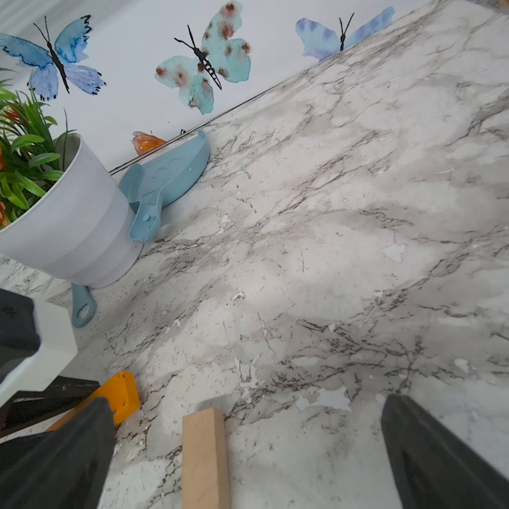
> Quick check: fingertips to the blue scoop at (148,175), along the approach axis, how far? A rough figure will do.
362 mm
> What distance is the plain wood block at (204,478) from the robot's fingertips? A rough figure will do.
106 mm
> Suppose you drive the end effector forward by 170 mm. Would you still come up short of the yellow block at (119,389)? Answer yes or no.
No
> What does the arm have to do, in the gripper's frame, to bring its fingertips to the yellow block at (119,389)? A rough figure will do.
Left 96 mm, then down 99 mm, then forward 90 mm
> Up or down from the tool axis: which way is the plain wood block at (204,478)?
Down
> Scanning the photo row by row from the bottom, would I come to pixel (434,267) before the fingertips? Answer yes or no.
No
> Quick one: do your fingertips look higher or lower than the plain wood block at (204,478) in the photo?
Higher
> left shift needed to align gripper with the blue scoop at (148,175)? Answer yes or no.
Yes
